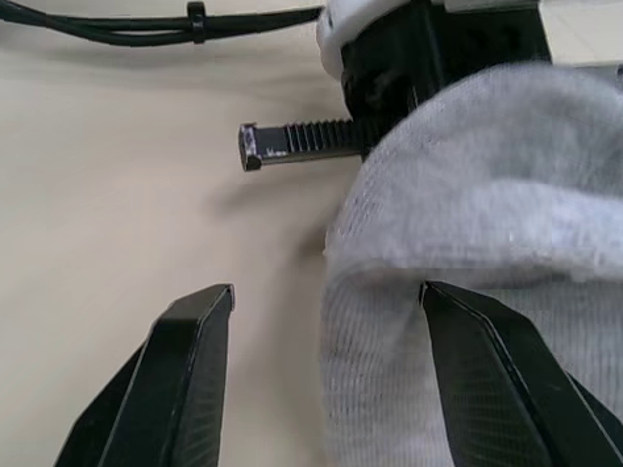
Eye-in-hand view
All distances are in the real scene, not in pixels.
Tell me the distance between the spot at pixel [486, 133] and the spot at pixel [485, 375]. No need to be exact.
53 millimeters.

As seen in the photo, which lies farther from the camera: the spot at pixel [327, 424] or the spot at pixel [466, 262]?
The spot at pixel [327, 424].

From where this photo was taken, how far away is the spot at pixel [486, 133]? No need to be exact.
105 millimeters.

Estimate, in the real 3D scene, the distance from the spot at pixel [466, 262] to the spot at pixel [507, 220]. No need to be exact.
9 millimeters.

